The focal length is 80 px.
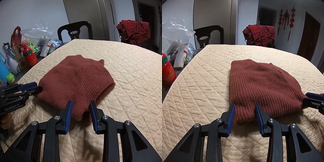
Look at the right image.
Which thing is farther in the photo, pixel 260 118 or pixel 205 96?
pixel 205 96

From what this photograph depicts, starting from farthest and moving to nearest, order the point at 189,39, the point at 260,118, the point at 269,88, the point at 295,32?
the point at 295,32 → the point at 189,39 → the point at 269,88 → the point at 260,118

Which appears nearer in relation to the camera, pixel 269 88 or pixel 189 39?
pixel 269 88

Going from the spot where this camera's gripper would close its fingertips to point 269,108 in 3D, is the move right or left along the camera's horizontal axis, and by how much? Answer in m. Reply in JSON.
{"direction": "right", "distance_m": 0.044}

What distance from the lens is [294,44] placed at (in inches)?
72.61

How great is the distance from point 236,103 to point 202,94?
4.07 inches

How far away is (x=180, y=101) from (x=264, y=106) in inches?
8.16

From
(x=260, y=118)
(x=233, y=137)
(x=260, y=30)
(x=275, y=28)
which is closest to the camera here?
(x=260, y=118)

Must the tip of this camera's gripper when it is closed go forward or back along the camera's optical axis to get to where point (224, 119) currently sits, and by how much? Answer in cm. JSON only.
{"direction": "back", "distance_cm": 4.5}

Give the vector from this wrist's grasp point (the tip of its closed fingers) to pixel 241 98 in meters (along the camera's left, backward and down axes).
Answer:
(0.004, -0.006, -0.012)

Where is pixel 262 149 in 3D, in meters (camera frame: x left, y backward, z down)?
(-0.034, -0.092, 0.120)

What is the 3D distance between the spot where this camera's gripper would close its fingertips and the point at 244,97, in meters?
0.015

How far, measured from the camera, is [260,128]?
0.247 ft

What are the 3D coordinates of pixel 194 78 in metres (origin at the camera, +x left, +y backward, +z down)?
(0.167, -0.225, -0.011)

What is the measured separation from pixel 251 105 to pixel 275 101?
46 millimetres

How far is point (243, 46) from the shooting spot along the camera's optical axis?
50.5cm

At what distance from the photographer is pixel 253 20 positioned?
1.383 m

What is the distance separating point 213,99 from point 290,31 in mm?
2880

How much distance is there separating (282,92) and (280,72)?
6.5cm

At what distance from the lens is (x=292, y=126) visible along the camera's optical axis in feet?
0.196

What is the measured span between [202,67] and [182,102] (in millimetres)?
167

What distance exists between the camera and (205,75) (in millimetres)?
236

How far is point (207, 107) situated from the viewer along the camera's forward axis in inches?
5.97

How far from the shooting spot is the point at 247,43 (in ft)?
3.260

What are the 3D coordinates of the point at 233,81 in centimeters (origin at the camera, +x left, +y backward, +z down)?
(2.2, -17.5, 0.0)

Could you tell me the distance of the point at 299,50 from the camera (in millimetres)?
1793
